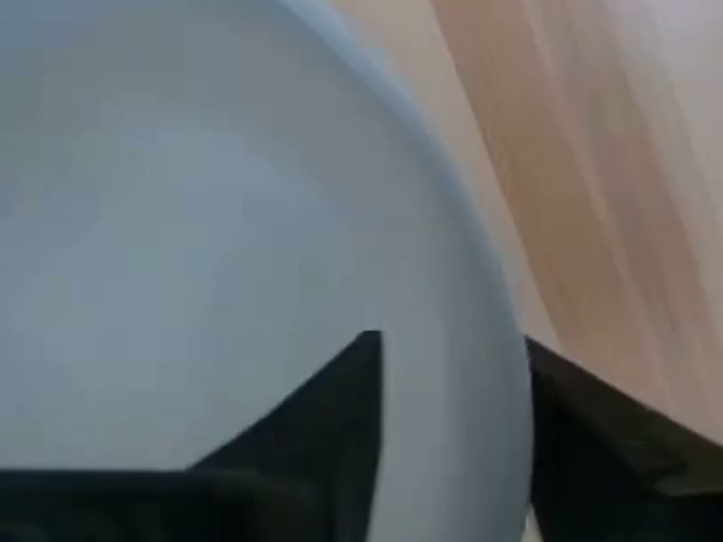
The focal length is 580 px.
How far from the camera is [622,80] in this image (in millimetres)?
129

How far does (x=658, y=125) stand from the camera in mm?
130

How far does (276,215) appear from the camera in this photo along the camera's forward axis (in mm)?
151

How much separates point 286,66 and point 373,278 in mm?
57

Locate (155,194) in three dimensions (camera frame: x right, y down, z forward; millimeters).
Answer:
(-54, -20, 153)

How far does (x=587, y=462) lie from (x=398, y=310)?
0.266 ft

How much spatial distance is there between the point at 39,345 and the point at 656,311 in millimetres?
162

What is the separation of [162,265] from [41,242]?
3.3cm

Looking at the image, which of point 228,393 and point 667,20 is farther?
point 228,393

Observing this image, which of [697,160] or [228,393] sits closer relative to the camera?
[697,160]

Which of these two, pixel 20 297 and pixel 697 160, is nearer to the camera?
pixel 697 160

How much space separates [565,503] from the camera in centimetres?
7.2

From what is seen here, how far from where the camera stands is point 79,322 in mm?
159

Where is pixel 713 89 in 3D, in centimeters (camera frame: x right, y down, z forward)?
(8.1, -4.2, 12.6)

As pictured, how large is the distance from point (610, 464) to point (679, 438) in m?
0.010

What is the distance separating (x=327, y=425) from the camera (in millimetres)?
69

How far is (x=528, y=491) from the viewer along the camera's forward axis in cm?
8.7

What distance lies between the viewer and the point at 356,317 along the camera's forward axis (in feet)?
0.488

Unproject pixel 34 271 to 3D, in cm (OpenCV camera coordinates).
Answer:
(-8.8, 0.0, 15.8)

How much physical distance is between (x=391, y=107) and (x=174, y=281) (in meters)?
0.074

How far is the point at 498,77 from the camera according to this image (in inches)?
5.30

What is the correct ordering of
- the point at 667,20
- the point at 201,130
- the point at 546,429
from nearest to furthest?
the point at 546,429 → the point at 667,20 → the point at 201,130

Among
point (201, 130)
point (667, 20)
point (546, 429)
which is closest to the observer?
point (546, 429)
